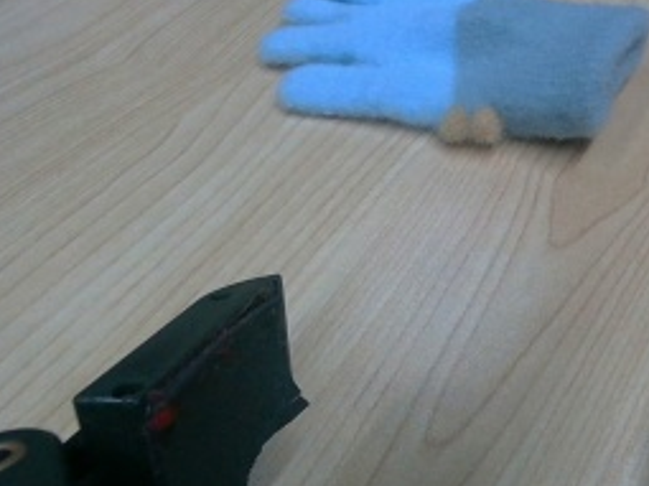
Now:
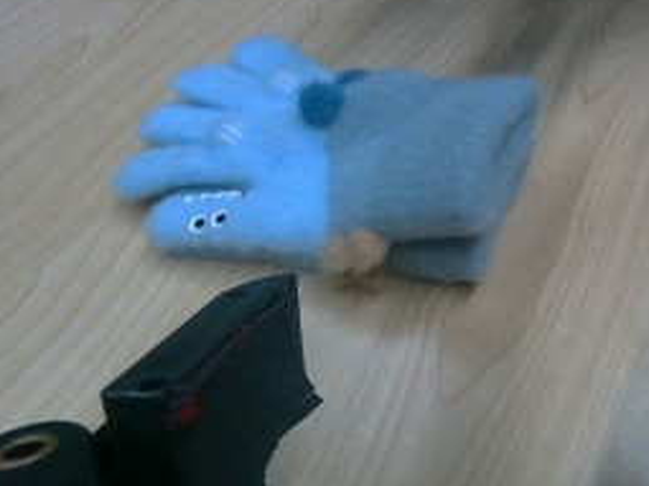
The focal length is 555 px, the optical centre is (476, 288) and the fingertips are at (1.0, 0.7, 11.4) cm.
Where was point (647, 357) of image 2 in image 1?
out of view
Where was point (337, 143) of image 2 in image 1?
[466, 40]
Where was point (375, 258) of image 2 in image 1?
[493, 134]
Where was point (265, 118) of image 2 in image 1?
[400, 12]
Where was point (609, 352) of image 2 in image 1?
out of view
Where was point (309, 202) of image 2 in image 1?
[434, 83]
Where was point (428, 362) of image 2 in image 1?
[540, 212]
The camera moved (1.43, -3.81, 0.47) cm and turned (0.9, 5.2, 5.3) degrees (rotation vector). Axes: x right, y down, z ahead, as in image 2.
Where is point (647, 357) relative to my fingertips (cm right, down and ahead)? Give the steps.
Same point in image 1: out of view, so can't triangulate
Estimated depth ≈ 14.3 cm
Right of the camera = (x - centre x) × depth / focal length = (647 - 476) × 14.3 / 555 = 4.4 cm
Down from the camera = (y - centre y) × depth / focal length = (357 - 288) × 14.3 / 555 = 1.8 cm
Offset = (right, down, depth) - fingertips = (4.4, 1.8, 14.3) - (1.0, 0.7, 11.4) = (3.4, 1.1, 2.9) cm
Between the fingers? no
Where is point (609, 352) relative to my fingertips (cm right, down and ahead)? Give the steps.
Same point in image 1: out of view, so can't triangulate
Estimated depth ≈ 14.4 cm
Right of the camera = (x - centre x) × depth / focal length = (609 - 476) × 14.4 / 555 = 3.5 cm
Down from the camera = (y - centre y) × depth / focal length = (352 - 288) × 14.4 / 555 = 1.7 cm
Offset = (right, down, depth) - fingertips = (3.5, 1.7, 14.4) - (1.0, 0.7, 11.4) = (2.5, 1.0, 3.0) cm
Between the fingers? no
